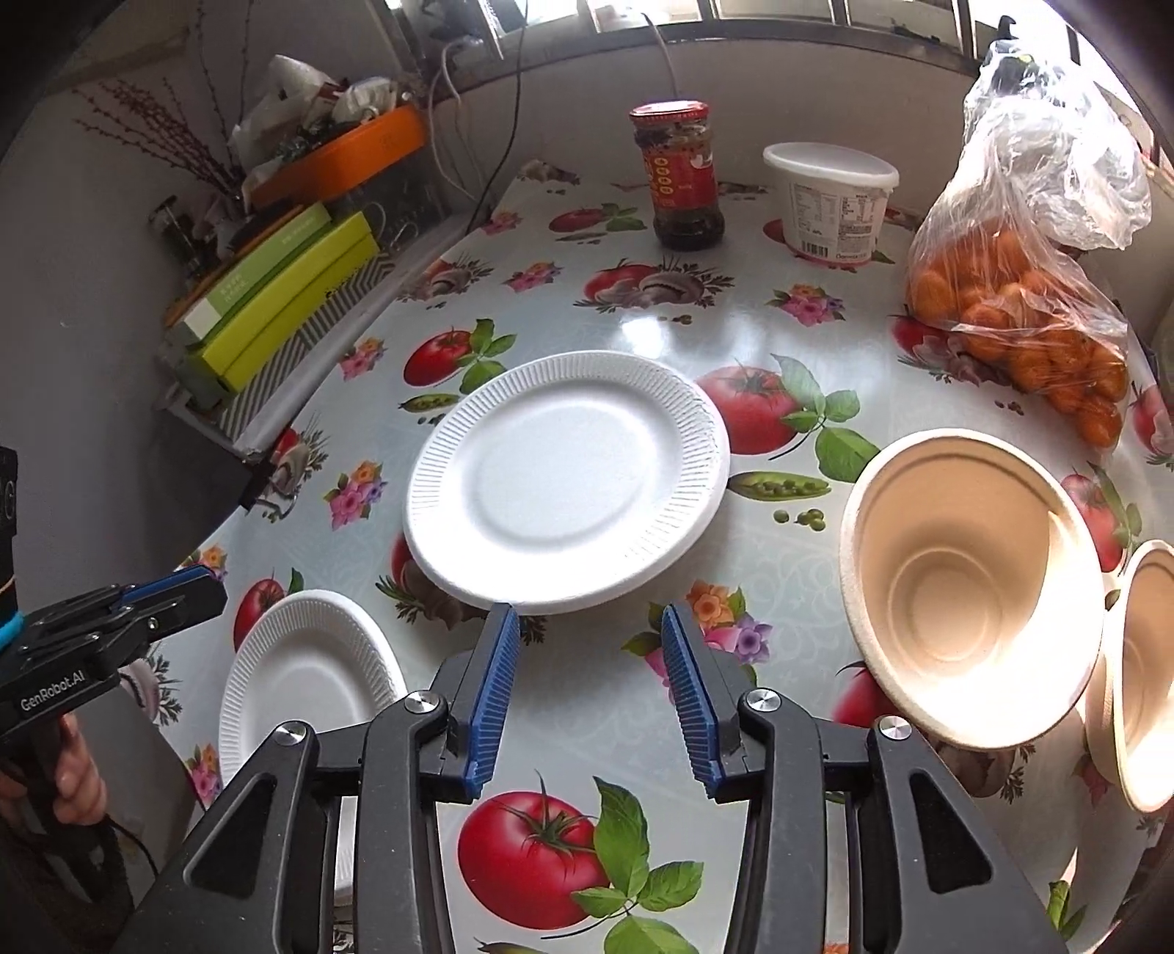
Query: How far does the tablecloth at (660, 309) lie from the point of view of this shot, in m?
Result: 0.312 metres.
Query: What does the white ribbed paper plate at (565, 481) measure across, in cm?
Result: 17.4 centimetres.
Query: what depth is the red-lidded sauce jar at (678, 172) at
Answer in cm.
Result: 29.2 centimetres.
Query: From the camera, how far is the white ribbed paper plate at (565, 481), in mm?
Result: 240 millimetres.
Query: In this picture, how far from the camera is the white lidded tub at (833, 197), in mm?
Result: 249 millimetres.
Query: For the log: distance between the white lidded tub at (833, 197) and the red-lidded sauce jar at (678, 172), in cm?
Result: 12.6 centimetres.
